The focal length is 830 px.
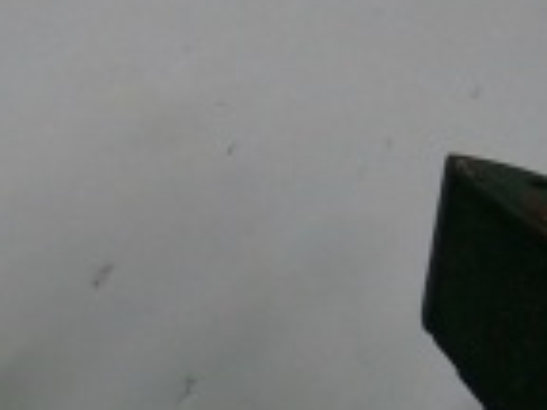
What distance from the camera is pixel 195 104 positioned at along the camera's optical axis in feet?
0.516

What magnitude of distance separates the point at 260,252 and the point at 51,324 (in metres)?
0.037

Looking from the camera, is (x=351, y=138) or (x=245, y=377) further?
(x=351, y=138)

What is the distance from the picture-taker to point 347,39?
17.7 cm

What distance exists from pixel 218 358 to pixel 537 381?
0.052m

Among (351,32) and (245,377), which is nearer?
(245,377)

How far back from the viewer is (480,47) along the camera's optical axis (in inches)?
7.28

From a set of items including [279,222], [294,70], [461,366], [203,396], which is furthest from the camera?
[294,70]

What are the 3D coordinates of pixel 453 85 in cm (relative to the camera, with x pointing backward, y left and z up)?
(-17.6, -3.5, 2.4)

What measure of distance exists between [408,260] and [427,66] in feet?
0.157

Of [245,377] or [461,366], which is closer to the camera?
[461,366]

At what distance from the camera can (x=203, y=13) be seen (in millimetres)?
172

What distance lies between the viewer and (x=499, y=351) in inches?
3.78

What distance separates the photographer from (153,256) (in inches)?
5.35

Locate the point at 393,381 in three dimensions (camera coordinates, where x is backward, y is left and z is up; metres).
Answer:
(-0.135, -0.017, -0.027)

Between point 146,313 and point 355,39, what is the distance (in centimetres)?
7.9

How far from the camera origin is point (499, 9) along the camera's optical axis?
0.193 meters

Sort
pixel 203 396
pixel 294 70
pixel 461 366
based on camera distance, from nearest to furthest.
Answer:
pixel 461 366 → pixel 203 396 → pixel 294 70

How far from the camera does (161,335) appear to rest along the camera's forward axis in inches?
5.06

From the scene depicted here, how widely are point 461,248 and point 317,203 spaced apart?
52 mm

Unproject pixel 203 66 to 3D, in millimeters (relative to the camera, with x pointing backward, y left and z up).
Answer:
(-163, 14, 27)

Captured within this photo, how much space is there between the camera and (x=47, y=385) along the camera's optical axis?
0.119 meters

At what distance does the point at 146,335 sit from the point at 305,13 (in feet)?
0.274
